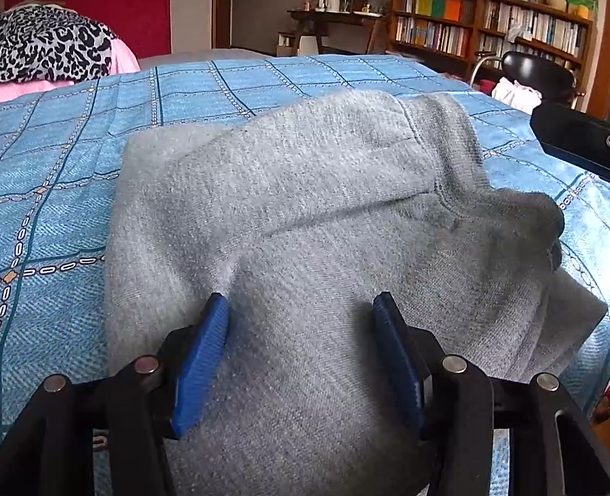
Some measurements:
(1) Point to a black chair.
Solution: (537,71)
(2) is the camera less than 20 cm away from the spot at pixel (132,352)
Yes or no?
Solution: yes
